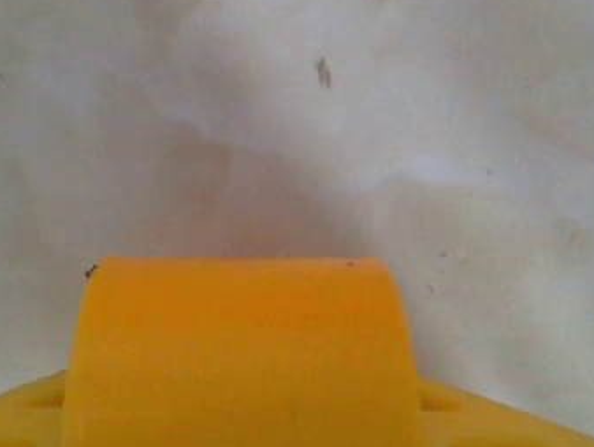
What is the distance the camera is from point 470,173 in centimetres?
10.7

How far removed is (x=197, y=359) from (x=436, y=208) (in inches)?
2.10

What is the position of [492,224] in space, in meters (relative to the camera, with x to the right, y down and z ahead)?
(0.029, 0.000, 0.108)

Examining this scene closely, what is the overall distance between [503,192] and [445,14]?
0.028 meters

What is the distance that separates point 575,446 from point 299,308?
0.031m

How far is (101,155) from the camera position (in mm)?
103

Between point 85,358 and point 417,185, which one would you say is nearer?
point 85,358

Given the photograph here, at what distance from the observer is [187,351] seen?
66mm

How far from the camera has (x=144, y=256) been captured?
0.104 meters

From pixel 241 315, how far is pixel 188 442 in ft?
0.042

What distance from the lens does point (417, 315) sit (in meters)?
0.108

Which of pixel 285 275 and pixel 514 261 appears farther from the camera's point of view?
pixel 514 261

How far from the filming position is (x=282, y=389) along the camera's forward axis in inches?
2.57

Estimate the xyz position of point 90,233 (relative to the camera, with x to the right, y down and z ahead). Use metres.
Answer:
(-0.031, 0.001, 0.104)

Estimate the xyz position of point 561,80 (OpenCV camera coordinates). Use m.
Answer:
(0.040, -0.022, 0.106)

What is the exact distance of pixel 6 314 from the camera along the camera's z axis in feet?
0.341

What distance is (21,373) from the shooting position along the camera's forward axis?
0.105 metres

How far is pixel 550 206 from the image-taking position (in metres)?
0.108

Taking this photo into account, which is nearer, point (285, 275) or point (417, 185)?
point (285, 275)

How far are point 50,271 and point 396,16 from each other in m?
0.065
